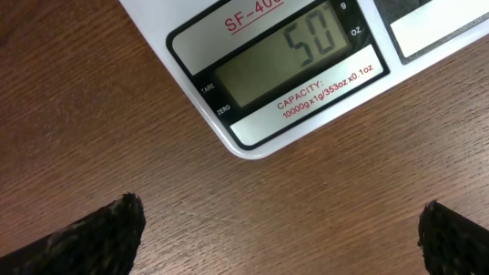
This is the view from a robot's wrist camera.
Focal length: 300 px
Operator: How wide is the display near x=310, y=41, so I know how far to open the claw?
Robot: 0.017m
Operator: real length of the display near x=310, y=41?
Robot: 0.049m
